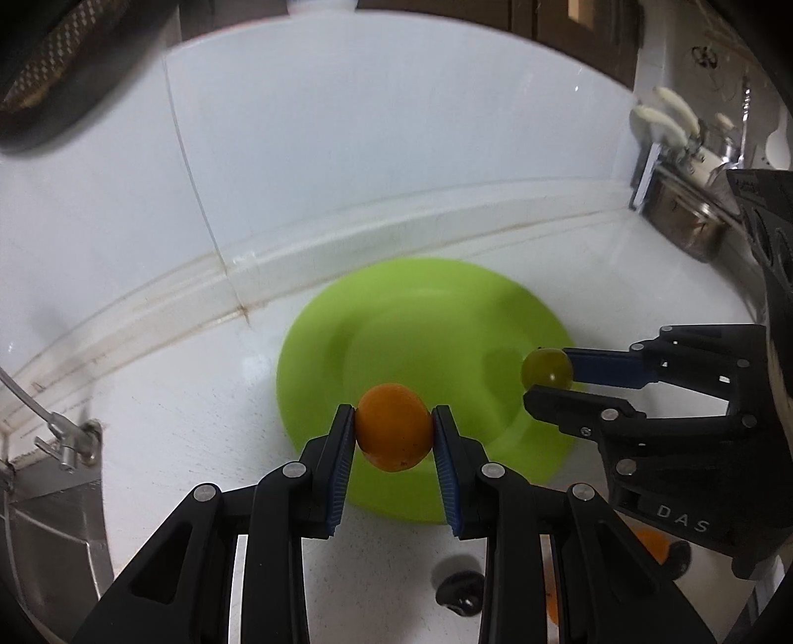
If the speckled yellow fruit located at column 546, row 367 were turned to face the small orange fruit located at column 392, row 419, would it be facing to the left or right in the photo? left
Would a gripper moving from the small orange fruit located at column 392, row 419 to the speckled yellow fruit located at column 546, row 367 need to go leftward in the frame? no
